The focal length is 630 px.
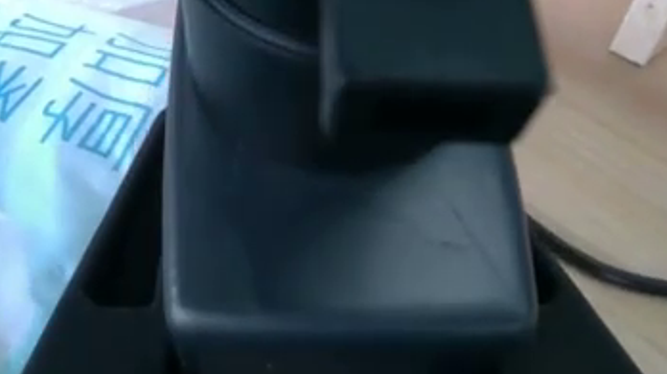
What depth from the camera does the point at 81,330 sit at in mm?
73

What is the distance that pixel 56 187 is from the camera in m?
0.127

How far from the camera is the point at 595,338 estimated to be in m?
0.082

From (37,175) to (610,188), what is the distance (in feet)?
0.756

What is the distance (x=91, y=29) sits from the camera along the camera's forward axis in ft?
0.533

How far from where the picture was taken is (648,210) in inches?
10.67

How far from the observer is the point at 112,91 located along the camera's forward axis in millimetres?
148

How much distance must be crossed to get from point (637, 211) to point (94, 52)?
0.220 metres

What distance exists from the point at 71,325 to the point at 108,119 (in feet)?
0.257

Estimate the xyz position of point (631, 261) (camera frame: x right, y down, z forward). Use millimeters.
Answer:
(109, 27, 249)

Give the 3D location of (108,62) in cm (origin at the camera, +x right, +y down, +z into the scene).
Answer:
(-5.8, -3.2, 15.4)

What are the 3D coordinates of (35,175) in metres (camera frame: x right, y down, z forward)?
(-0.064, -0.002, 0.128)

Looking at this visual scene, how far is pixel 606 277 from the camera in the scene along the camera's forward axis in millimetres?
239

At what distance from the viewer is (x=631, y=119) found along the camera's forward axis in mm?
312

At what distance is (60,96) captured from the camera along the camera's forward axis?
0.143 metres
